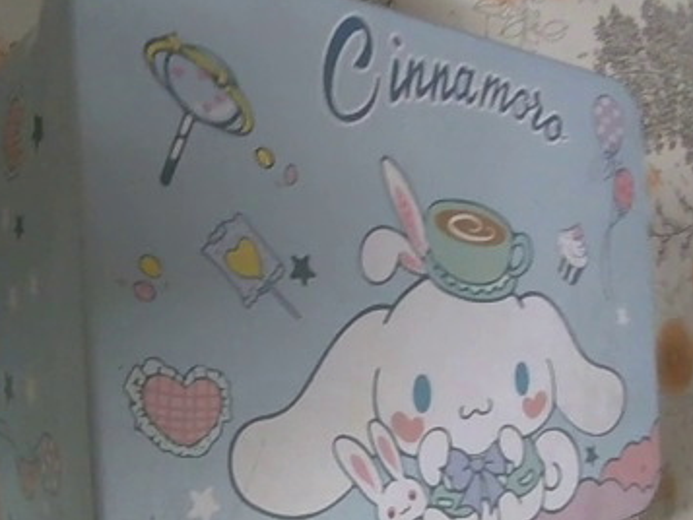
lens-to-spot at pixel (4, 309) distance = 156 millimeters
lens-to-spot at pixel (187, 152) distance = 130 millimeters
lens-to-spot at pixel (373, 480) distance = 150 millimeters
lens-to-spot at pixel (424, 204) distance = 166 millimeters
lens-to-spot at pixel (195, 429) distance = 126 millimeters
lens-to-spot at pixel (181, 511) distance = 122 millimeters
camera-to-spot at pixel (325, 356) distance = 145 millimeters
distance from the spot at pixel (424, 204) to the spot at pixel (195, 429) = 71 millimeters
